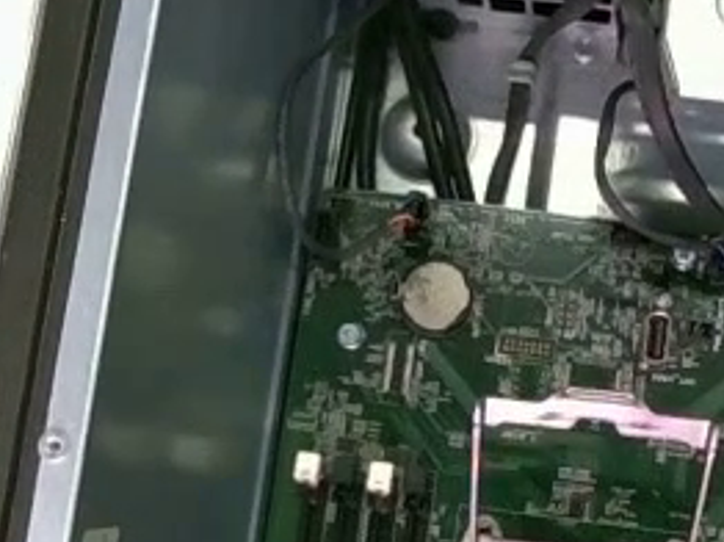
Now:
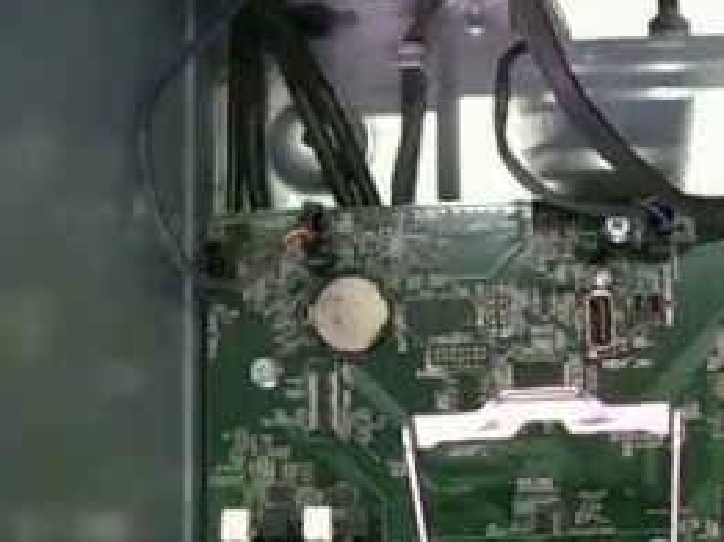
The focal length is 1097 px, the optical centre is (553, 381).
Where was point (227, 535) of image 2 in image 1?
[299, 474]
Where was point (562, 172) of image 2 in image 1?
[641, 198]
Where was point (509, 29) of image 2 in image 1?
[615, 62]
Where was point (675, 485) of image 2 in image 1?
[702, 494]
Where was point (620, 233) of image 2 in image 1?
[685, 262]
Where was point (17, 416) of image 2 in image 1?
[166, 344]
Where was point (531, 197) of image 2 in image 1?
[612, 218]
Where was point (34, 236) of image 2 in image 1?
[201, 194]
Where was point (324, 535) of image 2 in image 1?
[383, 487]
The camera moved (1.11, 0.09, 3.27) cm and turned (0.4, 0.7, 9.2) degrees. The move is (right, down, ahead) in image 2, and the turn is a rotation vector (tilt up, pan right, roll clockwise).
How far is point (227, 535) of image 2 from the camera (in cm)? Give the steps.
Same point in image 1: (299, 474)
Lens distortion: small
With the camera's turn undone = (299, 474) rotated by (-0.4, -0.7, -9.2) degrees = (304, 523)
Disparity in x = 304 − 227 = 77 px
Pixels from centre = 304 − 553 = -249 px
Depth = (focal length × move right − pixels from centre × move ahead) ÷ disparity = (1097 × 1.11 − (-249) × 3.27) ÷ 77 = (1217.67 − (-814.23)) ÷ 77 = 2031.9 ÷ 77 = 26.4 cm
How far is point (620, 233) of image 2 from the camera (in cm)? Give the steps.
Same point in image 1: (685, 262)
Lens distortion: small
With the camera's turn undone = (685, 262) rotated by (-0.4, -0.7, -9.2) degrees = (651, 251)
Disparity in x = 651 − 620 = 31 px
Pixels from centre = 651 − 553 = 98 px
Depth = (focal length × move right − pixels from centre × move ahead) ÷ disparity = (1097 × 1.11 − 98 × 3.27) ÷ 31 = (1217.67 − 320.46) ÷ 31 = 897.21 ÷ 31 = 28.9 cm
